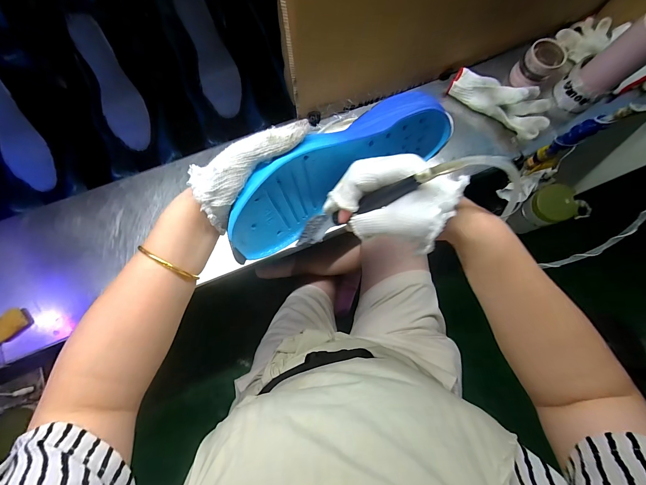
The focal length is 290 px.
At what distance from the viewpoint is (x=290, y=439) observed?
0.655ft

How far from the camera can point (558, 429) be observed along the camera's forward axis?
25.2cm

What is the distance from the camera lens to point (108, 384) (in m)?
0.236

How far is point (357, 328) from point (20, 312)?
1.884 feet

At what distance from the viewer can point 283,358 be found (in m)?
0.429

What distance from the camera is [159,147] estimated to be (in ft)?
1.993

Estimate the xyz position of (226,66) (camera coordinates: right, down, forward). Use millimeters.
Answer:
(-197, -360, 595)

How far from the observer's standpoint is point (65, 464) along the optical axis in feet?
0.617

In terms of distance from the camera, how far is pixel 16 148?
54.8cm

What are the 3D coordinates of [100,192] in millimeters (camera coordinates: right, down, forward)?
(-403, -91, 527)

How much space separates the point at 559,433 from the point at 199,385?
0.464 m

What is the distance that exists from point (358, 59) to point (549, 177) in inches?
18.38

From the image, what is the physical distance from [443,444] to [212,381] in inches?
15.92

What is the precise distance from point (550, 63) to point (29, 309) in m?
1.016

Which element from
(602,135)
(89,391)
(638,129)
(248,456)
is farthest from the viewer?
(602,135)

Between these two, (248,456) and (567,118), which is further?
(567,118)

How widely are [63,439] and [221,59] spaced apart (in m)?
0.640

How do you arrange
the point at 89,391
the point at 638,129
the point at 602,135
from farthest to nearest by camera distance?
the point at 602,135, the point at 638,129, the point at 89,391

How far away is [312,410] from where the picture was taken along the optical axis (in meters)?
0.223

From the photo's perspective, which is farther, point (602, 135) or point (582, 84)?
point (602, 135)

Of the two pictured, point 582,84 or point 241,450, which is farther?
point 582,84

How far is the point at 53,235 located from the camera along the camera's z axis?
1.693 feet

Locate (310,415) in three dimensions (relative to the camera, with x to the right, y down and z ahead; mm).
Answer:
(-9, 130, 217)
